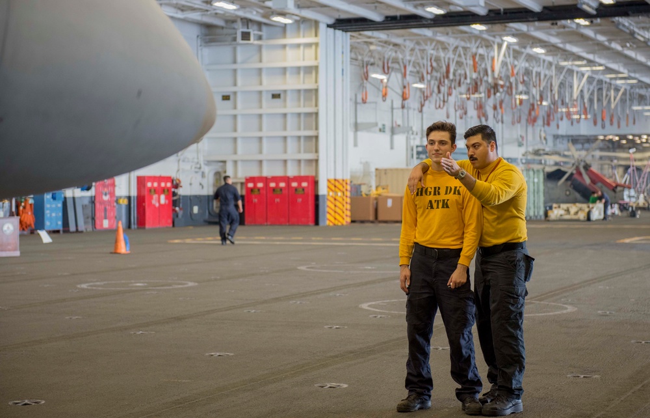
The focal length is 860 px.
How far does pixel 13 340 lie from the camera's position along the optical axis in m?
8.42

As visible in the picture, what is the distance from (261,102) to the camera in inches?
1373

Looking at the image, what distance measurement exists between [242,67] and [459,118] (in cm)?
2262

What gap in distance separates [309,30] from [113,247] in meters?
15.0

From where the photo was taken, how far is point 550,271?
49.3 feet

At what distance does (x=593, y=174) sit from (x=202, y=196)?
21.5 m

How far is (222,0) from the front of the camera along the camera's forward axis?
1140 inches

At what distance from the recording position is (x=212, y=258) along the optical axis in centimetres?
1852

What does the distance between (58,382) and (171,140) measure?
440 cm

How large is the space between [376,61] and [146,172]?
18.0m

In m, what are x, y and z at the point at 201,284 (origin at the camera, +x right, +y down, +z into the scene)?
(-1.91, 1.18, 13.34)

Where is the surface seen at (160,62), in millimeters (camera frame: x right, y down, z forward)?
(-485, -433, 2539)

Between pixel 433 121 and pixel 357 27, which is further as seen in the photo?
pixel 433 121

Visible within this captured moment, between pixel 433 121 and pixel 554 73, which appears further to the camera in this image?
pixel 433 121

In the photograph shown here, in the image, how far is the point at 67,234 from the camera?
95.2 ft

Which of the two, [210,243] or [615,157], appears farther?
[615,157]

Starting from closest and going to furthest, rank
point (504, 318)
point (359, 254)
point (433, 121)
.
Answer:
point (504, 318) < point (359, 254) < point (433, 121)

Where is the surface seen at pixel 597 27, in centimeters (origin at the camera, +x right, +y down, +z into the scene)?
(1159, -772, 3653)

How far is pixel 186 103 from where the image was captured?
2.68 m

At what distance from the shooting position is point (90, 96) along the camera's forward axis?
2.27 m

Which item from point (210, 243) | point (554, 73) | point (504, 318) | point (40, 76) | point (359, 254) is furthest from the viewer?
point (554, 73)

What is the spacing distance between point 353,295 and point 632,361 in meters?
5.09

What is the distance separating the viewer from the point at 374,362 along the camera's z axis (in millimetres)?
7266
